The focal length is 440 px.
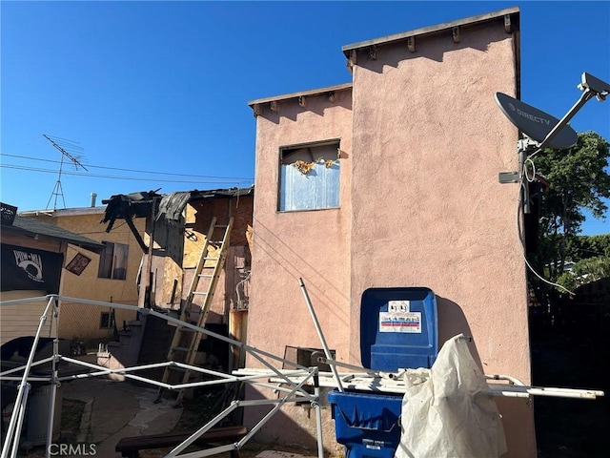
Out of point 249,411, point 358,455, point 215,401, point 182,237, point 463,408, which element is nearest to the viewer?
point 463,408

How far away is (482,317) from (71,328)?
16.7 m

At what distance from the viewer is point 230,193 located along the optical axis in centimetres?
1009

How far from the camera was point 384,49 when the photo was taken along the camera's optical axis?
6.88 metres

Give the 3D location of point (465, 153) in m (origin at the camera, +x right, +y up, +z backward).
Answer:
(2.24, 1.06, -6.09)

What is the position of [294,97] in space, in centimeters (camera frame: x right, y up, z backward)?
(-20, 234, -778)

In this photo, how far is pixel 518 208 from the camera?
18.1ft

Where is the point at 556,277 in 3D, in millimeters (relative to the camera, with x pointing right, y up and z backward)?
(10352, -1984, -17969)

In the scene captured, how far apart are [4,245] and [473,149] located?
937 cm

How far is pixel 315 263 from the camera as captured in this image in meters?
7.21

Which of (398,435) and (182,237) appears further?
(182,237)

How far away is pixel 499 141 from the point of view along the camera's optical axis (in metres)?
5.90

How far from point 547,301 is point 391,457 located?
14037mm

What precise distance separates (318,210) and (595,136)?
50.8 ft

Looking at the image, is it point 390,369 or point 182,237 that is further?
point 182,237

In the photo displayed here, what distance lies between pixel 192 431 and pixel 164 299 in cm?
546

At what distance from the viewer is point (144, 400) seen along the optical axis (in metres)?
8.89

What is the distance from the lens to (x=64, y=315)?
17203mm

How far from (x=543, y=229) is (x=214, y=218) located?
15.1 m

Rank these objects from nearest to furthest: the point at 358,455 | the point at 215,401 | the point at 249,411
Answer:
the point at 358,455 < the point at 249,411 < the point at 215,401

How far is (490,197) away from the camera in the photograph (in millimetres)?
5859

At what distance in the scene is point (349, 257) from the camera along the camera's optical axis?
272 inches
